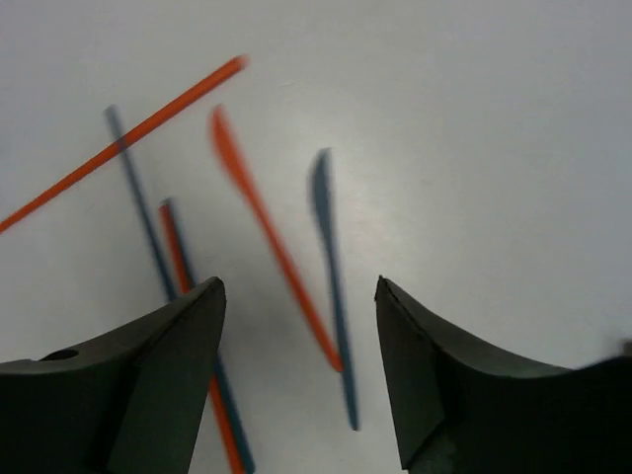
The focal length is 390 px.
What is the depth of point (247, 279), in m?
0.248
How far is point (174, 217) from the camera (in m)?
0.241
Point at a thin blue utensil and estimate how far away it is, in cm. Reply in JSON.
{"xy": [323, 211], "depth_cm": 25.0}
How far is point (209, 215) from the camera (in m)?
0.243
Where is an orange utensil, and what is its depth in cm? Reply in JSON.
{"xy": [224, 143], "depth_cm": 24.2}
